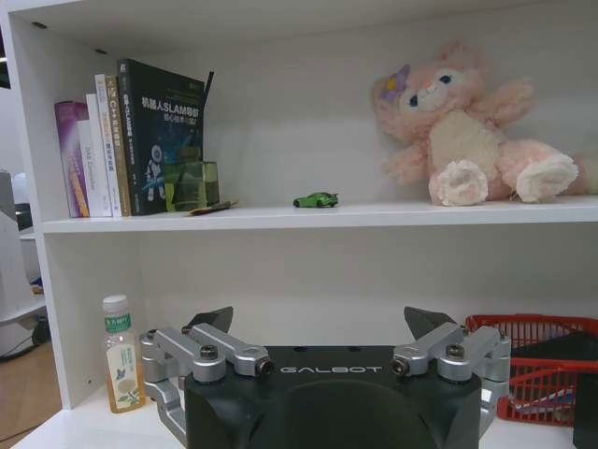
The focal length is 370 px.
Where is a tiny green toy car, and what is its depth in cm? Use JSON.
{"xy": [317, 198], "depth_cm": 60.6}
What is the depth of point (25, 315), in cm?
253.4
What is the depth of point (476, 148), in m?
0.56
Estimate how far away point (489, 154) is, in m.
0.56
